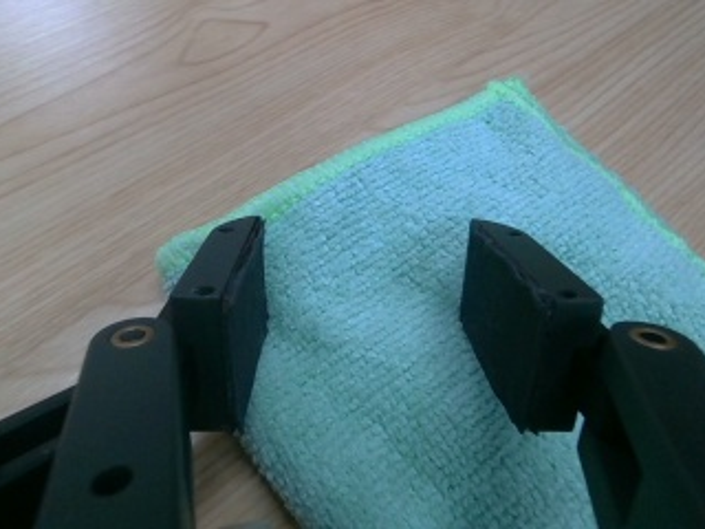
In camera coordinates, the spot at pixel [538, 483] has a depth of 9.4 centimeters.
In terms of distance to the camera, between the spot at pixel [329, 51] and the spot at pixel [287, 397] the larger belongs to the spot at pixel [329, 51].
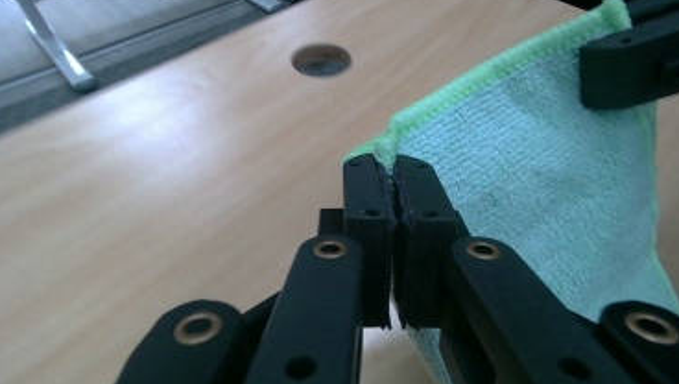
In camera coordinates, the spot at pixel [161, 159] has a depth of 25.8 centimeters.
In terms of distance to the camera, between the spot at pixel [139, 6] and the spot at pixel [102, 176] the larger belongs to the spot at pixel [139, 6].
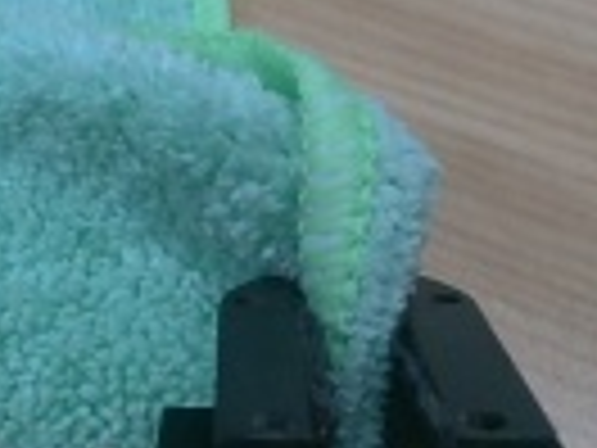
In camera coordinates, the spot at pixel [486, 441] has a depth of 7.2 centimeters.
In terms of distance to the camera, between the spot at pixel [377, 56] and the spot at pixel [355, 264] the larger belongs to the spot at pixel [377, 56].
